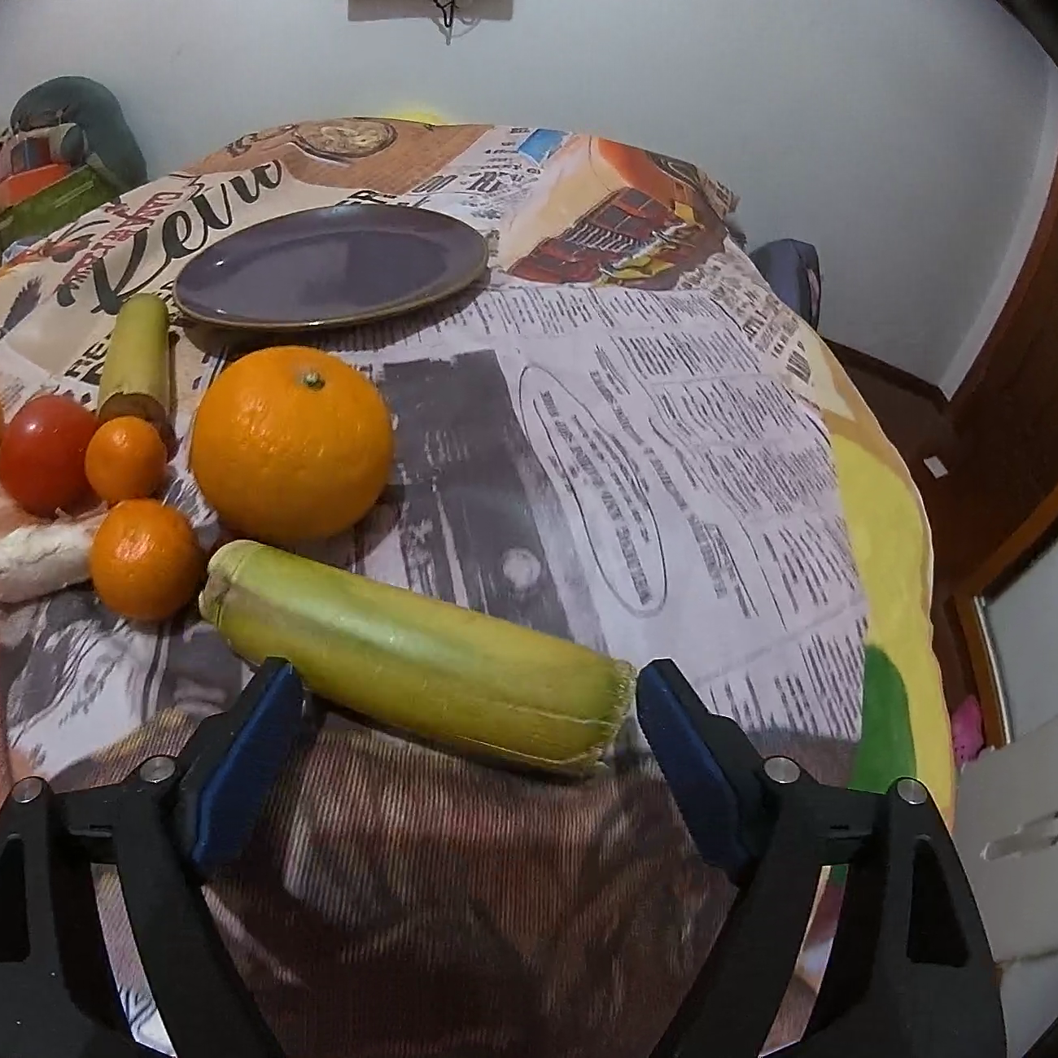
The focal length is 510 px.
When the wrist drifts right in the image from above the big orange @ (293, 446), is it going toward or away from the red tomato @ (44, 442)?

away from

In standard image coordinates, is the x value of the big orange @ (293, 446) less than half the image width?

yes

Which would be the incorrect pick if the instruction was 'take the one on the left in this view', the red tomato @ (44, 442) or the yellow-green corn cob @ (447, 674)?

the yellow-green corn cob

